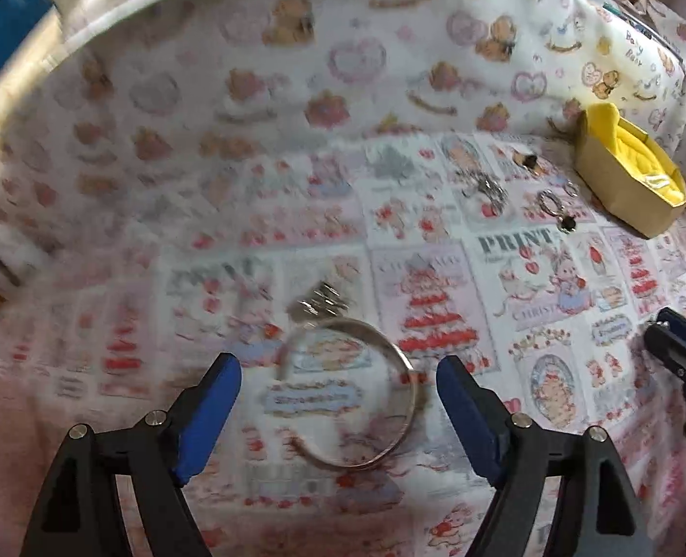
Q1. Need the camera-distance difference: the point at (307,114) minus the point at (419,494). Use millimeters.
A1. Approximately 83 mm.

Q2. Need the camera-distance difference: the point at (357,122) minus the point at (312,378). Use millimeters.
A2. Approximately 67 mm.

Q3. Need the camera-distance difference: the point at (231,212) minus the point at (354,458). Use millimeters.
A3. Approximately 64 mm.

Q4. Give me the depth of the point at (226,107). Use millimeters.
A4. Approximately 161 mm.

